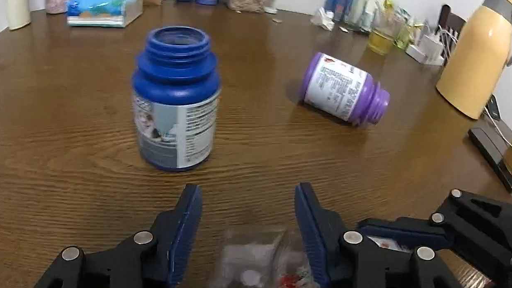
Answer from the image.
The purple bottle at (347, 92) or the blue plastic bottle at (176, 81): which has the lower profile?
the purple bottle
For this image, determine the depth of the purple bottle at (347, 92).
0.256 m
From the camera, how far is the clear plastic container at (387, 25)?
0.543 m
